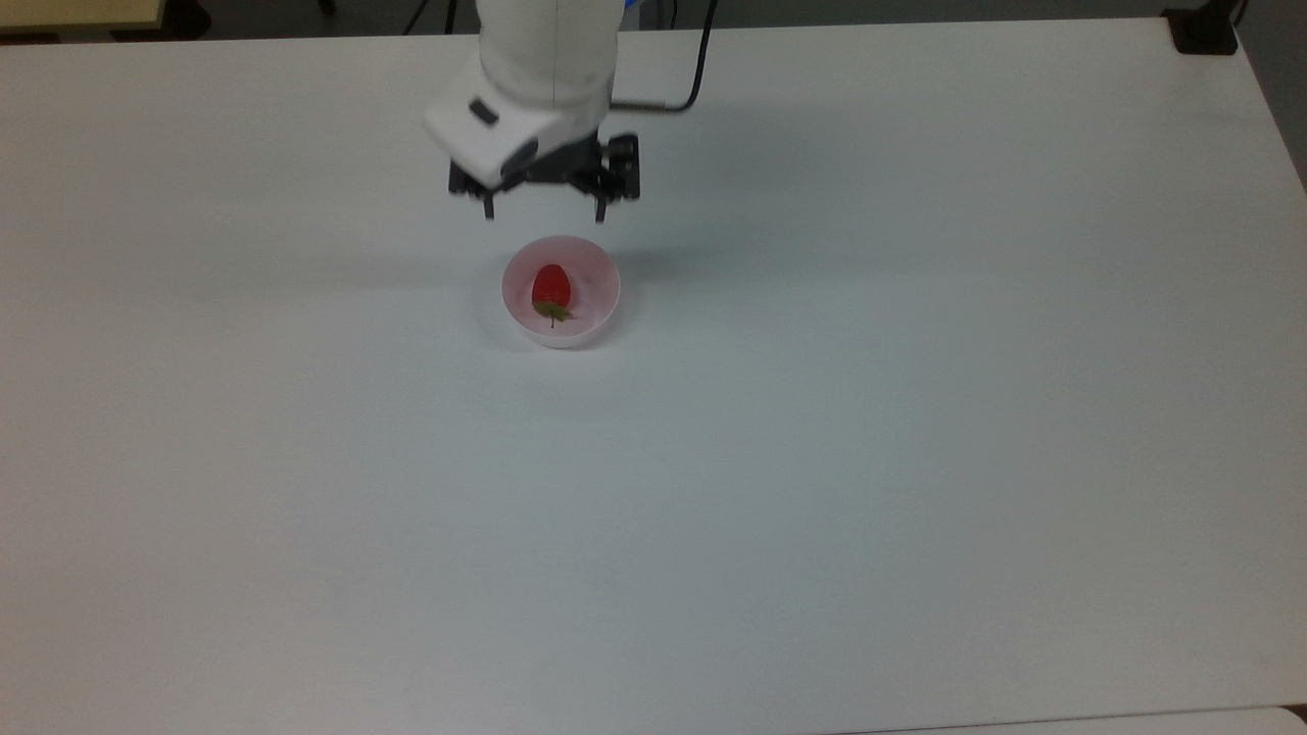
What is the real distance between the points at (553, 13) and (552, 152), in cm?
14.7
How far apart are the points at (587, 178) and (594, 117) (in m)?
0.12
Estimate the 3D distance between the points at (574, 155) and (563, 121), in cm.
6.4
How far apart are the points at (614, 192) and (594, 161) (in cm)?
5.5
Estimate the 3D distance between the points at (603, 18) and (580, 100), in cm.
6.9
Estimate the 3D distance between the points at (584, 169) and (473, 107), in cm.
14.2
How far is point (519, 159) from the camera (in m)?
0.59
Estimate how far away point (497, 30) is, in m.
0.51
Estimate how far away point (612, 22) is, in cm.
52.3
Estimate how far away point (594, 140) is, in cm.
65.6
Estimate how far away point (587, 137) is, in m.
0.64
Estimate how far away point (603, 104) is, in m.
0.60
